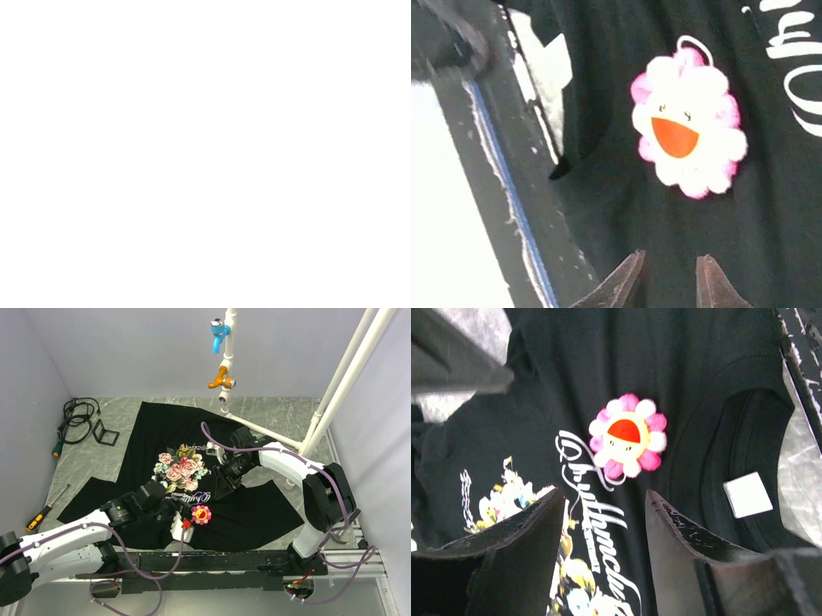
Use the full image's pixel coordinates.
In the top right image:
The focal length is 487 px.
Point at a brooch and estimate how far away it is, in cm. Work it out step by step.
Position in the image: (687, 133)
Endpoints: (671, 56), (704, 195)
Apparent size = √((704 − 671)² + (195 − 56)²) = 143 px
Real size ≈ 6.5 cm
Distance = focal length × real size ÷ apparent size = 487 × 6.5 ÷ 143 = 22.1 cm
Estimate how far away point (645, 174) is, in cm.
26.0
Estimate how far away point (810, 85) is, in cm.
19.9
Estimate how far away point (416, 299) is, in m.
0.531
